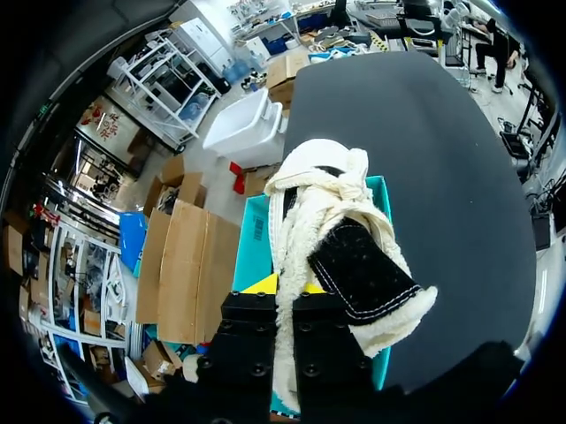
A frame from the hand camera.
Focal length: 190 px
How long would a straight line from the spot at pixel (127, 246) to the shoebox at pixel (252, 250) be? 3.3 feet
How far from the camera would you say the shoebox at pixel (252, 250) is? 1.0 feet
Say the depth of the spot at pixel (194, 86). 8.0 feet
The spot at pixel (297, 134) vs the spot at pixel (129, 174), which is nearer the lens? the spot at pixel (297, 134)
Give the range difference of the spot at pixel (128, 169) relative to the spot at pixel (156, 130). 2.4 feet
I'd like the distance from the camera to the spot at pixel (127, 246). 2.6 feet
I need the actual distance from the spot at pixel (129, 174) to the spot at pixel (383, 318), not the on-screen one. 15.9 feet
